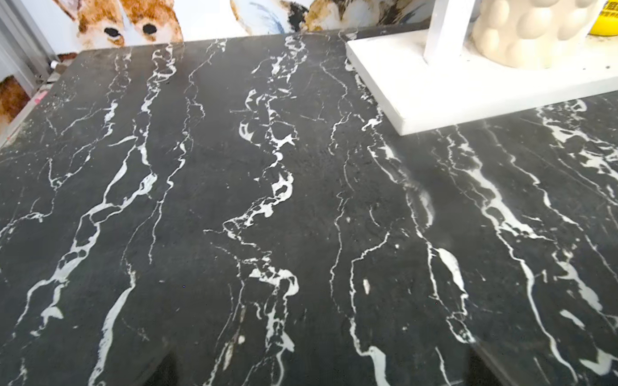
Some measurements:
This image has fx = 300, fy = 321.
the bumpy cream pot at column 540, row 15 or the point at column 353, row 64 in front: the bumpy cream pot at column 540, row 15
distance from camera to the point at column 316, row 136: 264 mm
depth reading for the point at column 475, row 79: 280 mm
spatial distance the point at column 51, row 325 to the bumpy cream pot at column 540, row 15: 413 mm
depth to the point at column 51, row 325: 175 mm
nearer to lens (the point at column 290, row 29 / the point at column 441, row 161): the point at column 441, row 161
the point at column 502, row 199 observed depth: 207 mm
